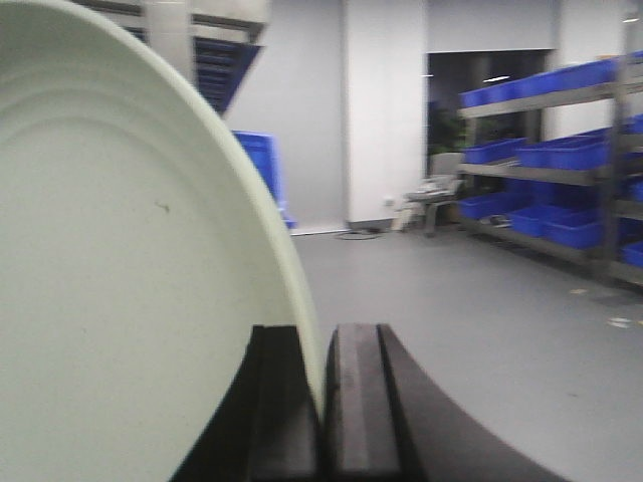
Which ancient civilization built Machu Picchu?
The Inca

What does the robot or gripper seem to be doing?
It seems to be holding or moving a pale, plate-like object.

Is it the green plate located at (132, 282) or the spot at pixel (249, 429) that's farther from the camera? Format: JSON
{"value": "green plate located at (132, 282)"}

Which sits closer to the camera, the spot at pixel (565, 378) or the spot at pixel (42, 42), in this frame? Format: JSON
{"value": "spot at pixel (42, 42)"}

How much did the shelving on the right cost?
Can't tell from the photo.

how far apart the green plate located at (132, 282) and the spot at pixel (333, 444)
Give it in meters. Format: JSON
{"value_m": 0.097}

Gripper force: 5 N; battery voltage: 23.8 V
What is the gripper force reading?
5 N

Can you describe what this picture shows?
A large, pale, smooth rounded object is held up close to dark gripper fingers, with a grey floor and shelves of blue bins blurred in the background.

